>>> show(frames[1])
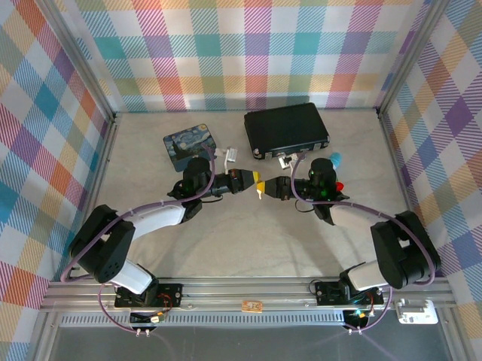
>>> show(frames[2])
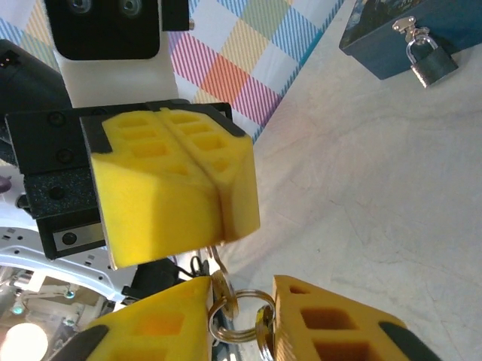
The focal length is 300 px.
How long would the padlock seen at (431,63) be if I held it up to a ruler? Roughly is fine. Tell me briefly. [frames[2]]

Probably 5cm.

